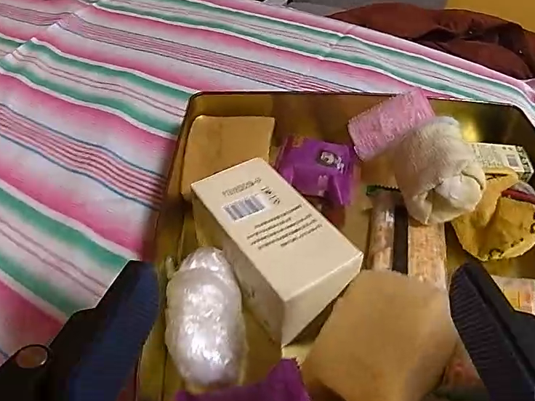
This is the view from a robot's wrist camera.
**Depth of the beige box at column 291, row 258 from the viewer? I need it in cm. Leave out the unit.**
21.9

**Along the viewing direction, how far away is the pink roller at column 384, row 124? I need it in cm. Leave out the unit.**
32.2

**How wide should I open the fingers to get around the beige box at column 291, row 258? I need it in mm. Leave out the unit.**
56

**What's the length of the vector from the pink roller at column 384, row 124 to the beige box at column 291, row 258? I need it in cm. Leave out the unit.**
14.1

